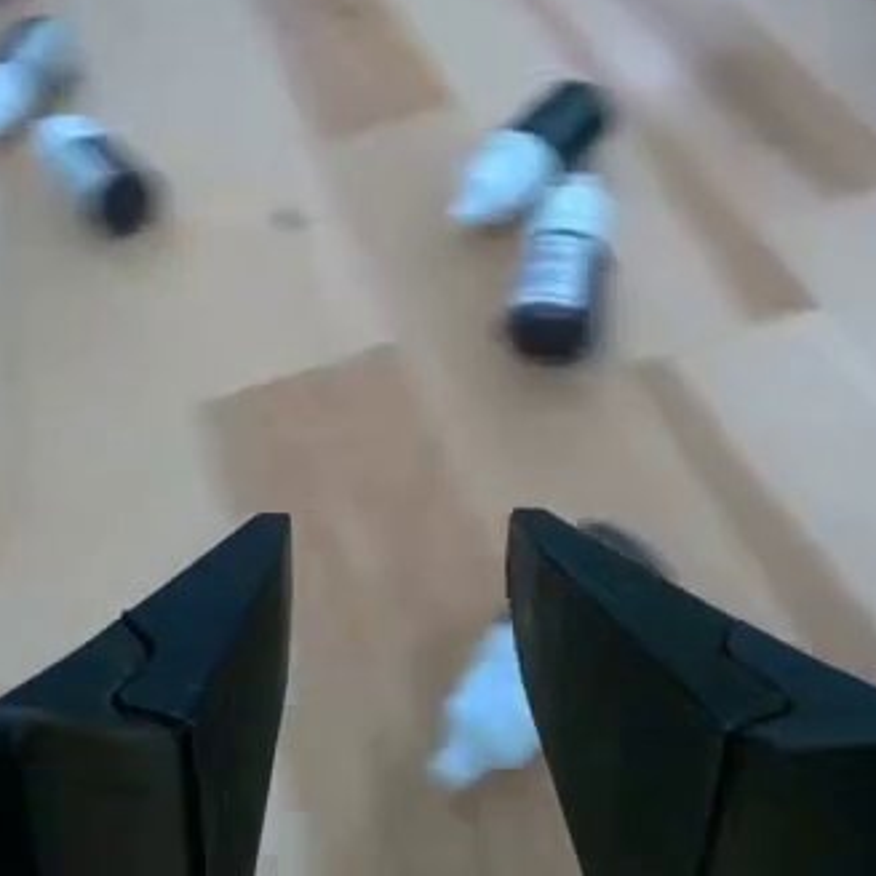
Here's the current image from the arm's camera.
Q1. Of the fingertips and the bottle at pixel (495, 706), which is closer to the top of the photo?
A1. the fingertips

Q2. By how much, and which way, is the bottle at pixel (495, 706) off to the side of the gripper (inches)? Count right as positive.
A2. +0.6

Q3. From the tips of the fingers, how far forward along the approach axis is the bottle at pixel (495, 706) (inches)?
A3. 0.5

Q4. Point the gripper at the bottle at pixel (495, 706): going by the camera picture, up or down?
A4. down

